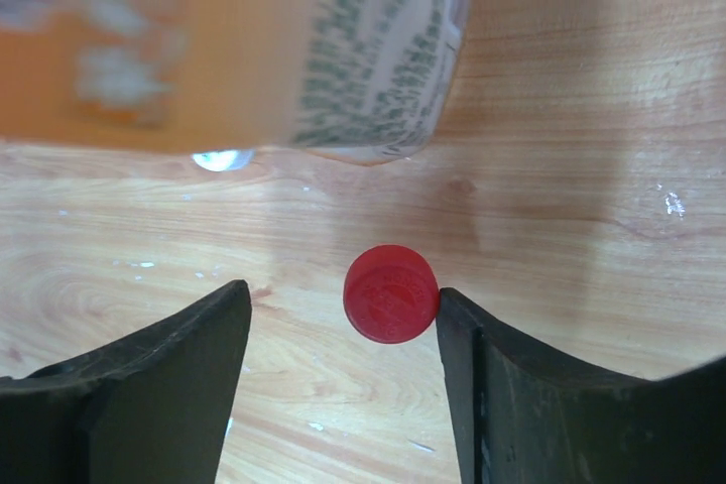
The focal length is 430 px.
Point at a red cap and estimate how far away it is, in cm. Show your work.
Location: (390, 294)
Endpoints: (391, 245), (391, 343)
Size in pixels = 343 - 245 = 98 px
True size: about 3.1 cm
Depth = focal length * true size / size in pixels = 430 * 3.1 / 98 = 13.6 cm
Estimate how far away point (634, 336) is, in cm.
14.1
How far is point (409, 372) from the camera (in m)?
0.183
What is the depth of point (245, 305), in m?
0.147
